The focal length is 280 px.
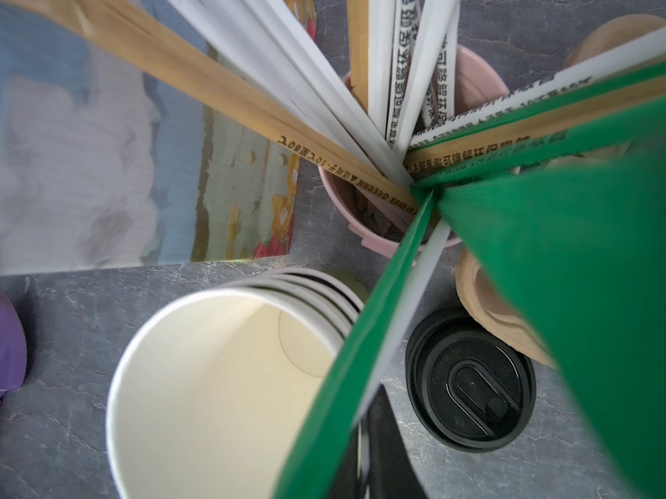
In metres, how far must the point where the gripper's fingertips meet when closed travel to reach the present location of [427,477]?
0.210

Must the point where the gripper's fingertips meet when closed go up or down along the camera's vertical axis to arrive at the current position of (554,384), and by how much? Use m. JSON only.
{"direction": "down", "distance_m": 0.056}

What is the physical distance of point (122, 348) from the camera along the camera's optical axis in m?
0.301

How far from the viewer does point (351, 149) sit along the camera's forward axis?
14.2cm

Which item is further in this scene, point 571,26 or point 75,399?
point 75,399

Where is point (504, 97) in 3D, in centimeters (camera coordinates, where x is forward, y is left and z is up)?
(10.7, -7.1, 5.9)

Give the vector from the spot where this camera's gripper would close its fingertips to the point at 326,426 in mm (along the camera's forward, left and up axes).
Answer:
(-28, 10, 9)

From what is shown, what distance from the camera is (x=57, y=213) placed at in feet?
0.290

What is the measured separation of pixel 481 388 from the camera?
188mm

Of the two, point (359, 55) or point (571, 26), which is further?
point (571, 26)

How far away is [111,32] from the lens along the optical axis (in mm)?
73

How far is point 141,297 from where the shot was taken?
296 mm

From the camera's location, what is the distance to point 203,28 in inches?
3.39

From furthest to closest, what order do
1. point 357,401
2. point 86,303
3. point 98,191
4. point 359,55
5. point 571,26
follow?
point 86,303 > point 571,26 > point 359,55 > point 98,191 > point 357,401

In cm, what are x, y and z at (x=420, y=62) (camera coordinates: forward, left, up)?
(11.7, -3.9, 7.6)

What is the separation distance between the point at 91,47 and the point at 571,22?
315 mm

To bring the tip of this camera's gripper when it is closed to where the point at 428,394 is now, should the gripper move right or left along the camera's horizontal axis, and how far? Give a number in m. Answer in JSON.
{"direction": "right", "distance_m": 0.059}

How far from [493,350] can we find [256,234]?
0.600 feet

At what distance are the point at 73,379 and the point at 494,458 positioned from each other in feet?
1.328

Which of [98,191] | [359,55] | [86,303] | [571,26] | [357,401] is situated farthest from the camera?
[86,303]

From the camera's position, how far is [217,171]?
5.90 inches

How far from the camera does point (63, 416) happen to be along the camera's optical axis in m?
0.317

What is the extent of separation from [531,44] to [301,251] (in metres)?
0.256

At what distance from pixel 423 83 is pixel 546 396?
24.5 cm

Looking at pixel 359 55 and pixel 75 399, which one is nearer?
pixel 359 55

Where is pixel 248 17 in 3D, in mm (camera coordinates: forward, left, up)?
(94, 27, 72)

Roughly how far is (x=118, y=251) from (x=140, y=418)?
56mm
